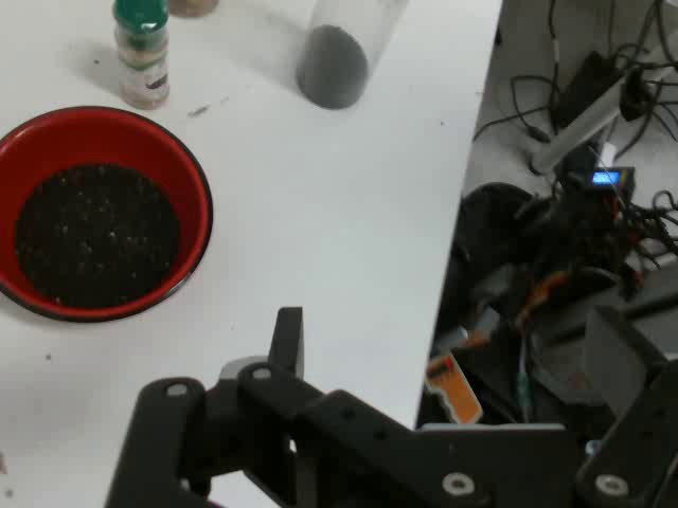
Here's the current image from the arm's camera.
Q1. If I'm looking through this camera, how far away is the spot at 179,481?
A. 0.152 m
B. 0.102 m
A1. B. 0.102 m

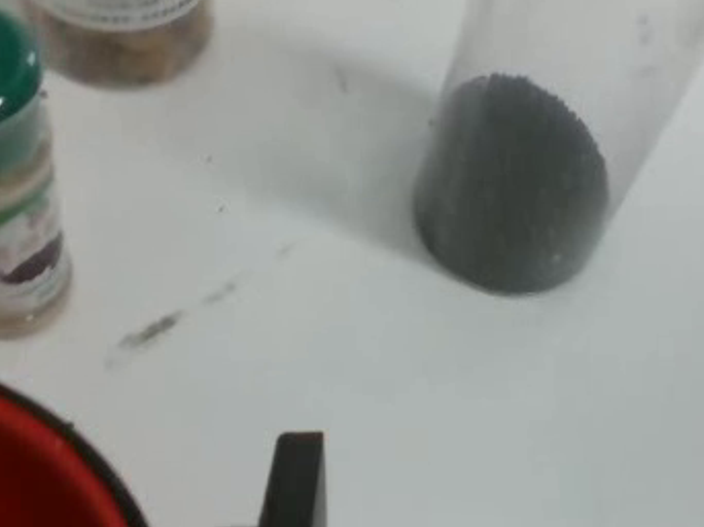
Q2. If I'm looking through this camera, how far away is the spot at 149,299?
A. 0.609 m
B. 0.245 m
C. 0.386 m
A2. C. 0.386 m

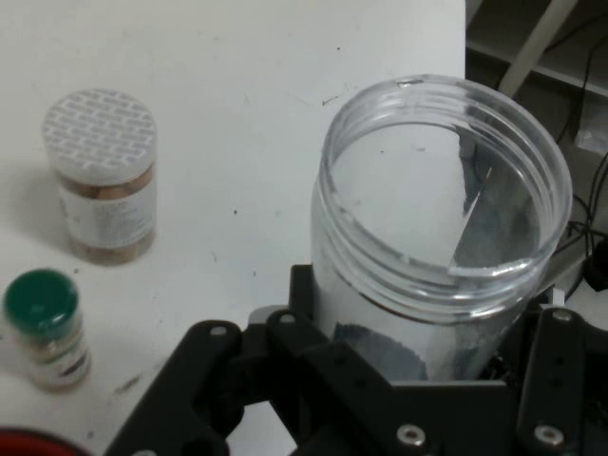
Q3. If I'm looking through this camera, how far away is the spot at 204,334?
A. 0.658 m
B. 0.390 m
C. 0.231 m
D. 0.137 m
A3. D. 0.137 m

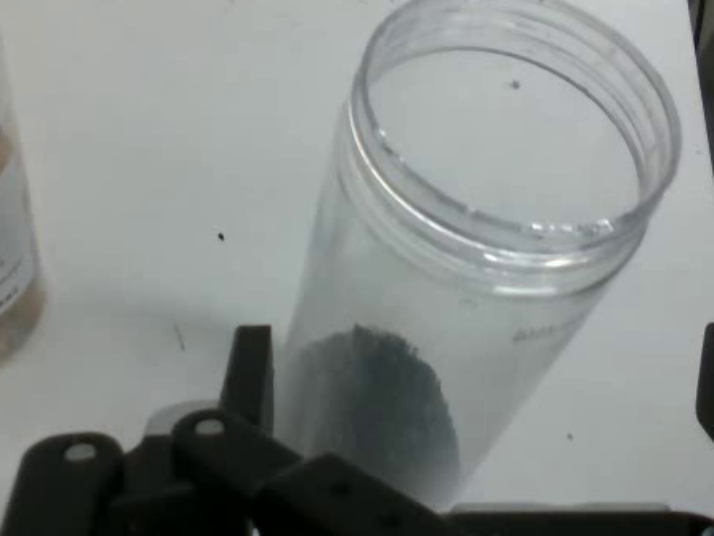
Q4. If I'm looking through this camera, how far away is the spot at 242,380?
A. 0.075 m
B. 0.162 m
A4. B. 0.162 m

